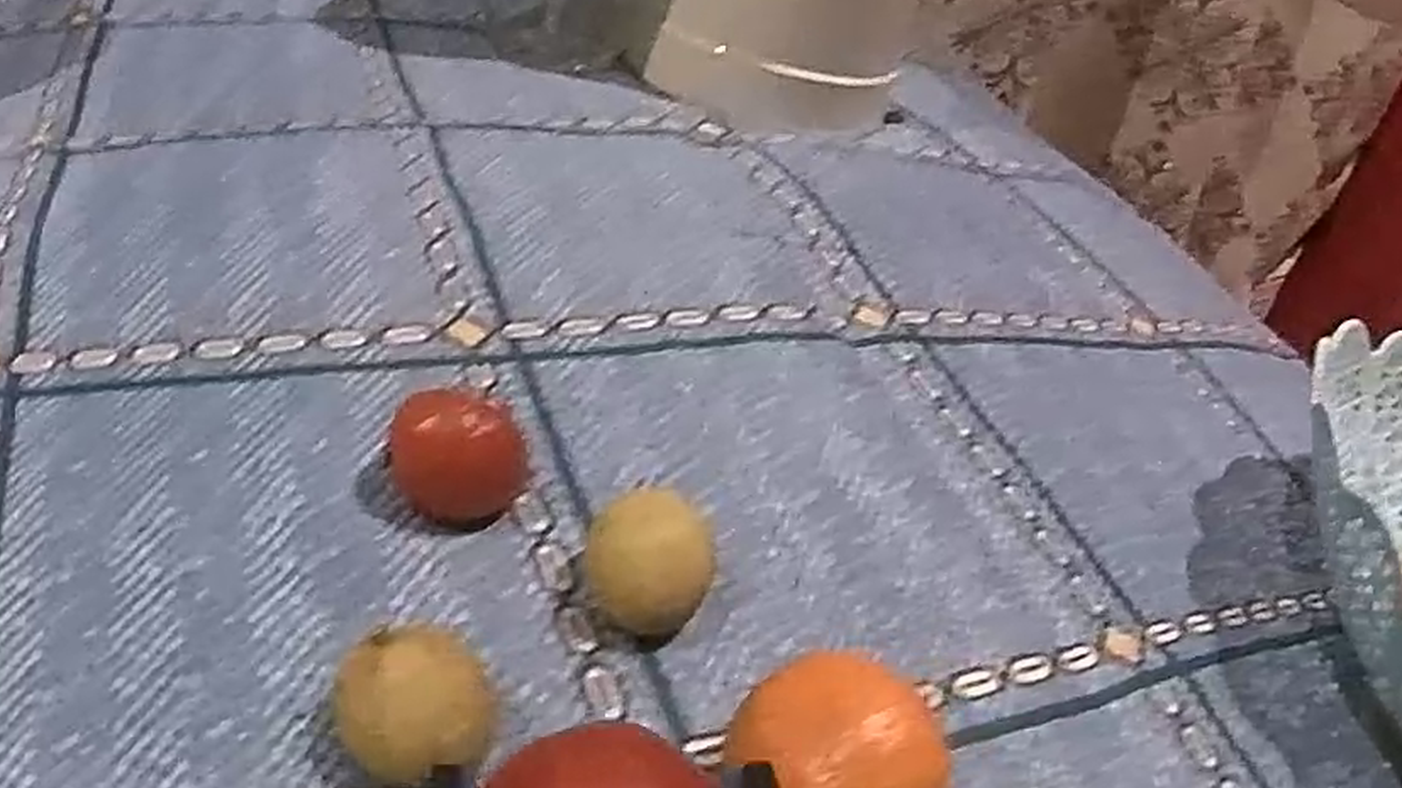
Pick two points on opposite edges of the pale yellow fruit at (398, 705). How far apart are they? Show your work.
Physical size: about 2.6 cm
Edges: (334, 728), (487, 674)
Apparent size = sqrt((487 - 334)^2 + (728 - 674)^2) = 162 px
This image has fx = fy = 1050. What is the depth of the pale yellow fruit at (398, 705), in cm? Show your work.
Distance from the camera = focal length * physical size / apparent size = 1050 * 2.6 / 162 = 16.9 cm
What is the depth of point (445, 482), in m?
0.207
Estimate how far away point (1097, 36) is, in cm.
71.4
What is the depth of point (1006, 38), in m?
0.620
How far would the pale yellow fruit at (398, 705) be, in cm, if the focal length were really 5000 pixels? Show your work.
Distance from the camera = focal length * physical size / apparent size = 5000 * 2.6 / 162 = 80.2 cm
